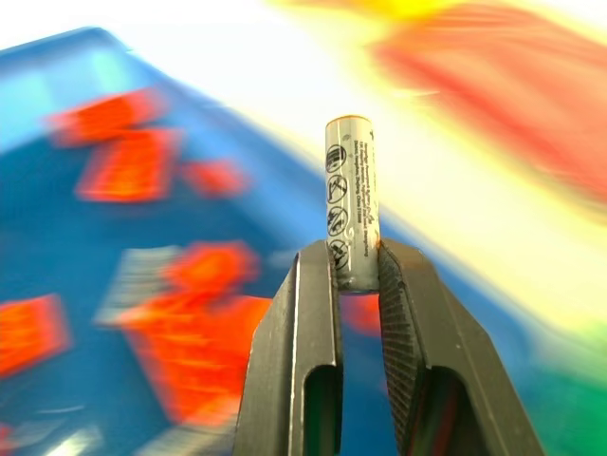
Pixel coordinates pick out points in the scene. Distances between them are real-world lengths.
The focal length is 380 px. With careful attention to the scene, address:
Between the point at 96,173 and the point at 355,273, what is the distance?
0.20 metres

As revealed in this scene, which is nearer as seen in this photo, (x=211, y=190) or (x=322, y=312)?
(x=322, y=312)

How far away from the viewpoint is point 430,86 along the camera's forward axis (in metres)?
0.31

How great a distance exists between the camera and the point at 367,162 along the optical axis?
0.10 meters

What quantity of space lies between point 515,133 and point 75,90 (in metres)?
0.32

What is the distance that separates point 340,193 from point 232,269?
0.352ft

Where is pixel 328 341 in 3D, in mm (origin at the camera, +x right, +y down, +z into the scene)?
(5, 19, 62)

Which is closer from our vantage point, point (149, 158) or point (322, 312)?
point (322, 312)

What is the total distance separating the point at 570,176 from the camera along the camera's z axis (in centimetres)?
26.2

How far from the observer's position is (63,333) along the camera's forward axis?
0.17 metres

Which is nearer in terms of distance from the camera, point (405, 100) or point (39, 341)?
point (39, 341)

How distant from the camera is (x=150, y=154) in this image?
239 mm

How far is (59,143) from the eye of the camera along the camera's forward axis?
0.24m

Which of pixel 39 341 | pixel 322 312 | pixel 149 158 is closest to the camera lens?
pixel 322 312

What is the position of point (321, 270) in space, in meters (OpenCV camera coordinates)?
(0.005, 0.009, 0.079)

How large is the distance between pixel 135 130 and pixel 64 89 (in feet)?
0.21

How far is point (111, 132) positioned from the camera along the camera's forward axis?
0.805ft

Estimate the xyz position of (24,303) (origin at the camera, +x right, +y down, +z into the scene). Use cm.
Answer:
(-13.2, 3.6, 17.8)

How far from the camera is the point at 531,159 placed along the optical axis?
0.27m

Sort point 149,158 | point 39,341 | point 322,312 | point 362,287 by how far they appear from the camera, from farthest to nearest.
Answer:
point 149,158, point 39,341, point 362,287, point 322,312

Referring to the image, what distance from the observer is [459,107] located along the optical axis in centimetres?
29.5
